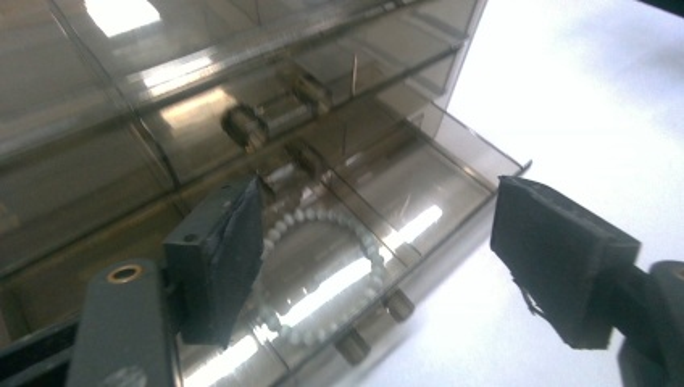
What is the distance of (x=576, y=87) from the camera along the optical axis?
27.7cm

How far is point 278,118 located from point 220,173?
2.4 cm

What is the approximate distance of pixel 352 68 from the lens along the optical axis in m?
0.127

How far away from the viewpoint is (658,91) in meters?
0.282

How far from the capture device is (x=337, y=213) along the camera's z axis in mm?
185

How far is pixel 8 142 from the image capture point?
0.235ft

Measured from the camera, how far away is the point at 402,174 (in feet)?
0.672

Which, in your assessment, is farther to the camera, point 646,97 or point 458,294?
point 646,97

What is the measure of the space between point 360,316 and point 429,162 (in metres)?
0.115

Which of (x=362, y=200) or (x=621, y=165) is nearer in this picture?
(x=362, y=200)

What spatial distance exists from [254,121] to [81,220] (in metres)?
0.053

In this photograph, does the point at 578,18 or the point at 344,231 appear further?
the point at 578,18

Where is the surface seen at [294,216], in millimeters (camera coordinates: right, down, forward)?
(-25, 12, 182)

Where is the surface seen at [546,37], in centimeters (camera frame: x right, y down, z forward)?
(18.9, -14.5, 32.2)

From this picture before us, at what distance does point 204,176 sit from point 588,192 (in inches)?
8.52

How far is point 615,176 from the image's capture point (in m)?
0.220

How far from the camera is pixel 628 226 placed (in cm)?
19.7
